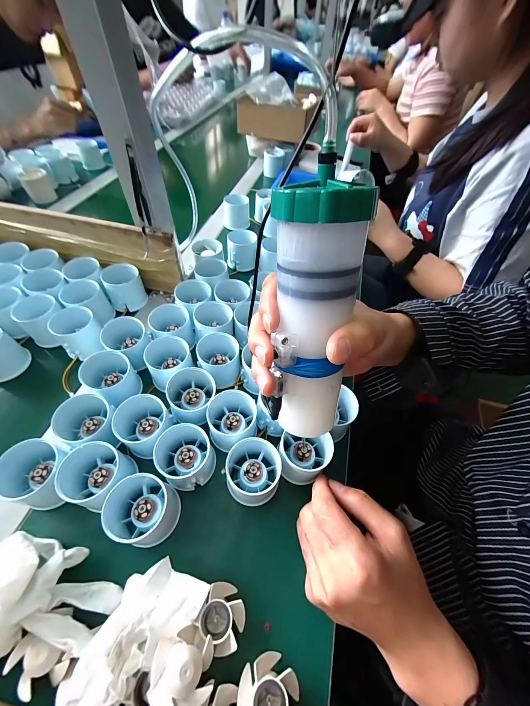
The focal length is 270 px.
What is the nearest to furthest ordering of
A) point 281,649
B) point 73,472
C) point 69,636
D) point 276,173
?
point 69,636 → point 281,649 → point 73,472 → point 276,173

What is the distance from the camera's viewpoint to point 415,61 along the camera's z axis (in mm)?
1091

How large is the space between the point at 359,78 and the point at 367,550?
7.428ft

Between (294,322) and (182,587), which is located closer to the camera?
(294,322)

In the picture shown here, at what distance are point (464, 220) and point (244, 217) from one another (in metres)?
0.40

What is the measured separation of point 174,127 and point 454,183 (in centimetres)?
104.3

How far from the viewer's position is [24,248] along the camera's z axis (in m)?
0.44

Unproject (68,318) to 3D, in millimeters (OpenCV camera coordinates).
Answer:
(-269, -47, 372)

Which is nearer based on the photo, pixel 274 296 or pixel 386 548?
pixel 274 296

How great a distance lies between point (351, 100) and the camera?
1.66 m

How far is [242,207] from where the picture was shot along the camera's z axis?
560mm

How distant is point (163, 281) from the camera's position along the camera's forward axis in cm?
42.8

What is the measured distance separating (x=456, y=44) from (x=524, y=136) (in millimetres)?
182

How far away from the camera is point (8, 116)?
0.84 metres

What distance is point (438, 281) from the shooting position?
493 mm

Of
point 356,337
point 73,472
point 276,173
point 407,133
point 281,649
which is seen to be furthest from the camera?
point 407,133

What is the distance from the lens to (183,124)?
102.9 centimetres

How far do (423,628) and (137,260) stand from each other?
0.51m

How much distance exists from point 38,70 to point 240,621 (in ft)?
5.34

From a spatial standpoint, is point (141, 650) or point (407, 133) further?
point (407, 133)

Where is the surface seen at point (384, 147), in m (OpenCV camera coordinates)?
(0.304, -0.524, 0.691)

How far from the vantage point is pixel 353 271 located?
16.1cm

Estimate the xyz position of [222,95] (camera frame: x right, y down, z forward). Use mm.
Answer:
(-198, -1195, 1259)
